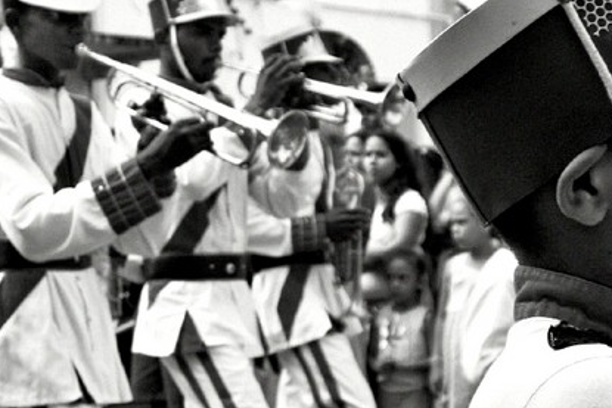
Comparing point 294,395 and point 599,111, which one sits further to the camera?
point 294,395

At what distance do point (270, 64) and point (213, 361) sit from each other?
4.18ft

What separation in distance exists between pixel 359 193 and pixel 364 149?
94cm

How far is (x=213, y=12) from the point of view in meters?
7.44

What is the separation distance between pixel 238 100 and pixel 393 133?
1976 millimetres

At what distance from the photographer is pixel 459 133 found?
7.55 feet

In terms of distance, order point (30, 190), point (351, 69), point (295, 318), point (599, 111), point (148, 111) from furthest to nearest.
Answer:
point (351, 69) → point (295, 318) → point (148, 111) → point (30, 190) → point (599, 111)

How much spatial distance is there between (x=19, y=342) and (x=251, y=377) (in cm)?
173

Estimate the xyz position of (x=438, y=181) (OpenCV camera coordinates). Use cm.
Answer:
(87, -14, 1113)

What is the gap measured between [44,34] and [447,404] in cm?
443

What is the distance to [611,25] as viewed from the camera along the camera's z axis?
2.17 meters

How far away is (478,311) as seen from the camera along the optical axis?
755 cm

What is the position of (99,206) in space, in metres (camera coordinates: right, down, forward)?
(-0.66, 0.01, 5.45)

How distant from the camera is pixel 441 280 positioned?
10184mm

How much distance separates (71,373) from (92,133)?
3.04 feet

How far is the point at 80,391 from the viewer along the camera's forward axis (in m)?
5.50

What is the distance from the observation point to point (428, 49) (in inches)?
89.3

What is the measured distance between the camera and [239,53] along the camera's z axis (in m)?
11.0

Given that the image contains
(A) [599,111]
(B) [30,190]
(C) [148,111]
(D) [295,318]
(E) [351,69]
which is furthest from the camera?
(E) [351,69]

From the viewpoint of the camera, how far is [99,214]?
5.44 m

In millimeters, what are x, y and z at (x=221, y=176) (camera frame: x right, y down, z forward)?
(-355, -118, 7218)

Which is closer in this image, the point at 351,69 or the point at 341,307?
the point at 341,307

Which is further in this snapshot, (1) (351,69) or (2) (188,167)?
(1) (351,69)
